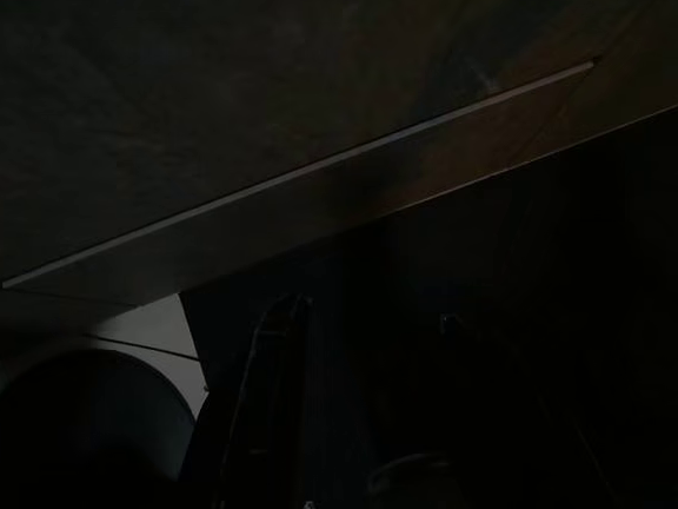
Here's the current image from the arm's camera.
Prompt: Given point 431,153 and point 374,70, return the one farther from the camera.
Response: Point 431,153.

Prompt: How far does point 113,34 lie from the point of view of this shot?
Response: 162 mm.

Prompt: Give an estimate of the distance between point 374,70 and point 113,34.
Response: 129 mm.

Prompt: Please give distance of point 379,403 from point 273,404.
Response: 591 mm.

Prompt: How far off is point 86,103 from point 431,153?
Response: 299 mm.

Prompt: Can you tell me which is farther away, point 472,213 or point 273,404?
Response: Point 472,213.

